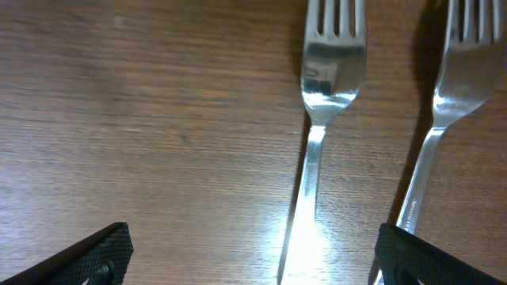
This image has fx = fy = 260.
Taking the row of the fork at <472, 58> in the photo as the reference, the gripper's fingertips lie below it.
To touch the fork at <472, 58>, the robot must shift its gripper 0.093 m right, 0.058 m up and 0.041 m forward.
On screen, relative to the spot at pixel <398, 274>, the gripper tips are higher.
